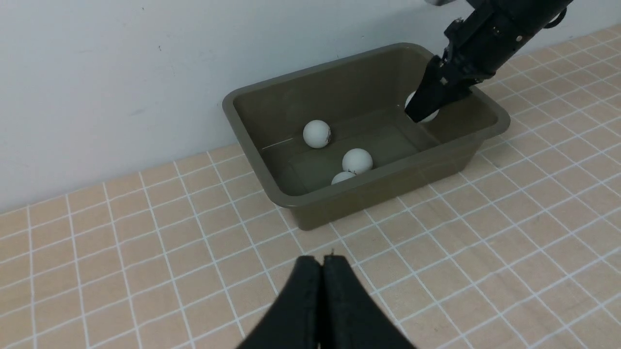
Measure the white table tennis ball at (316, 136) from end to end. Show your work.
True size ≈ 4.0 cm
Opposite edges: (316, 119), (316, 148)
Size in the image = 148 - 119 = 29 px
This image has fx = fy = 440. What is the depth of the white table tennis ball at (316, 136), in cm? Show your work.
Distance from the camera = focal length * true size / size in the image = 440 * 4.0 / 29 = 60.7 cm
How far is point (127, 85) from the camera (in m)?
0.533
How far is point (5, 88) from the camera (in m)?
0.478
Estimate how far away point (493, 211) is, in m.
0.542
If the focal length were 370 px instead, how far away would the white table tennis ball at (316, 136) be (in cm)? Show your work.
Distance from the camera = focal length * true size / size in the image = 370 * 4.0 / 29 = 51.0 cm
